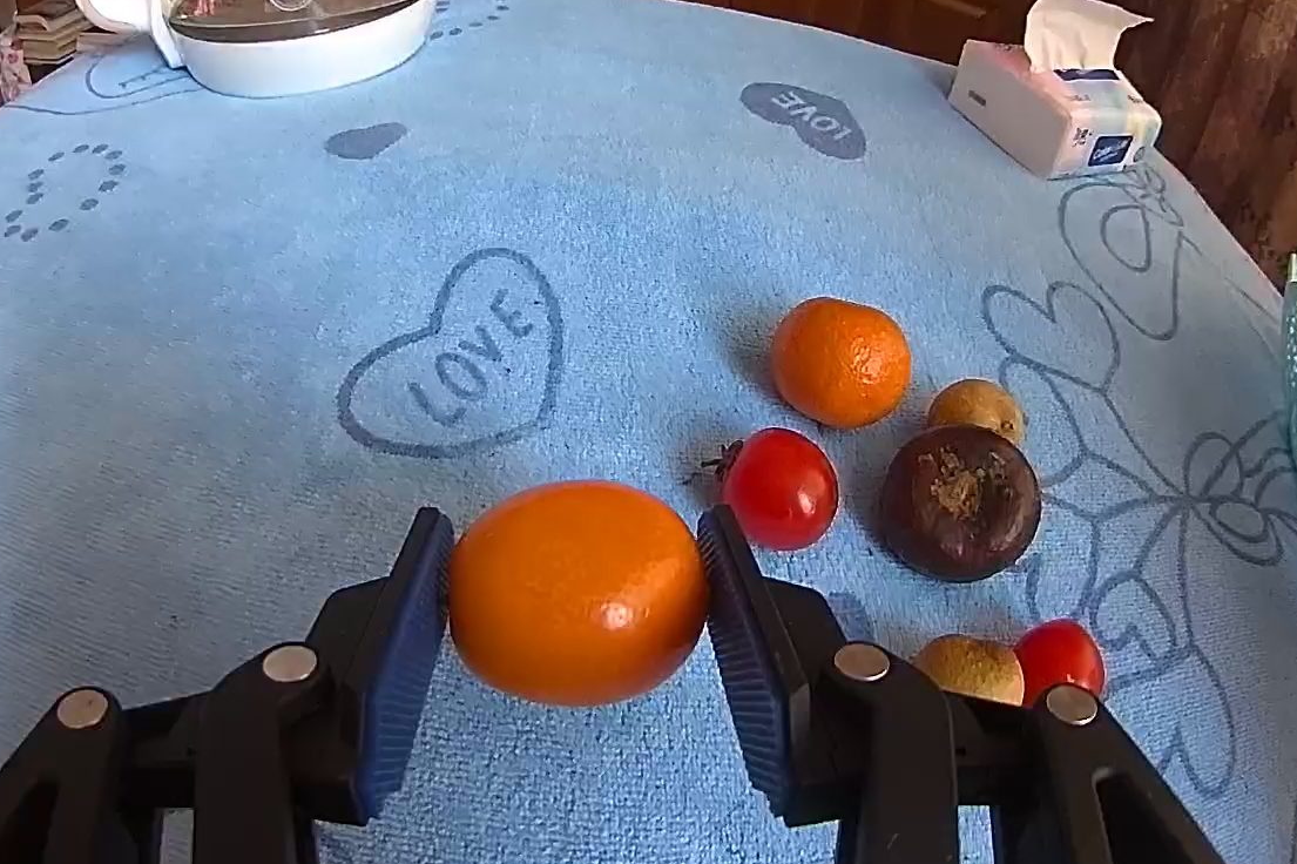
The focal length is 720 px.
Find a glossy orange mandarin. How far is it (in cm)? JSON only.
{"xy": [579, 585], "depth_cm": 9.6}
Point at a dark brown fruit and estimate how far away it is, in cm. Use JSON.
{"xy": [957, 490], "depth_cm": 15.7}
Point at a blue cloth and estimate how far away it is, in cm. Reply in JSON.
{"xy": [142, 378], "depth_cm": 17.9}
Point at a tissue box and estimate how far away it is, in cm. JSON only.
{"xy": [1054, 119], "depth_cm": 31.6}
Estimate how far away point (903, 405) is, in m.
0.204
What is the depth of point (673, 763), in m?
0.126
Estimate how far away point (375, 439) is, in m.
0.177
